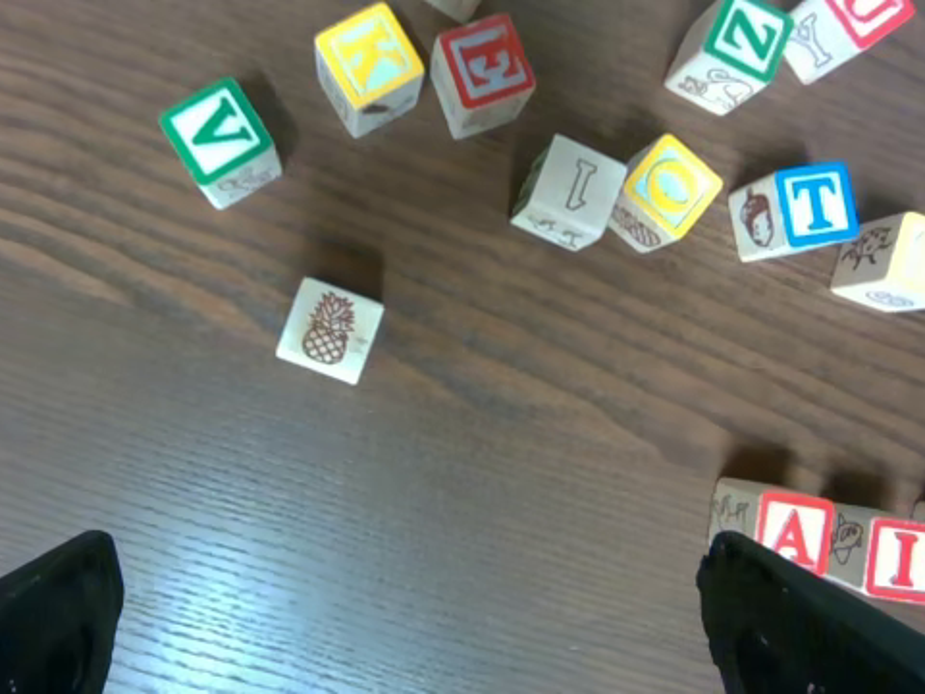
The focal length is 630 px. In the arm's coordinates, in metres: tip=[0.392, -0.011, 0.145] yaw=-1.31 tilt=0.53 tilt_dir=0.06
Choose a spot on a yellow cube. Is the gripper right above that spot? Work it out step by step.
Yellow cube: at (898, 272)
Going straight down, the gripper lands at: (357, 459)
Error right in the picture: about 0.205 m
Error up in the picture: about 0.074 m
Picture right, in the arm's axes = (cos(yaw), sin(yaw)) = (cos(-1.31), sin(-1.31)) = (0.258, -0.966)
Picture up, in the arm's axes = (-sin(yaw), cos(yaw)) = (0.966, 0.258)
Move = error right * picture right + error up * picture up = 0.205 * (0.258, -0.966) + 0.074 * (0.966, 0.258) = (0.124, -0.179) m
Goal = tip + move = (0.392, -0.011) + (0.124, -0.179) = (0.516, -0.190) m
Length of the move = sqrt(0.124^2 + (-0.179)^2) = 0.218 m
Lined up (within 0.02 m)? 0.218 >= 0.02, so no
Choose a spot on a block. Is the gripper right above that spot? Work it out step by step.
Block: at (214, 128)
Going straight down, the gripper lands at: (357, 459)
Error right in the picture: about -0.052 m
Error up in the picture: about 0.117 m
Picture right, in the arm's axes = (cos(yaw), sin(yaw)) = (cos(-1.31), sin(-1.31)) = (0.258, -0.966)
Picture up, in the arm's axes = (-sin(yaw), cos(yaw)) = (0.966, 0.258)
Move = error right * picture right + error up * picture up = -0.052 * (0.258, -0.966) + 0.117 * (0.966, 0.258) = (0.100, 0.080) m
Goal = tip + move = (0.392, -0.011) + (0.100, 0.080) = (0.492, 0.069) m
Length of the move = sqrt(0.100^2 + 0.080^2) = 0.128 m
Lined up (within 0.02 m)? 0.128 >= 0.02, so no
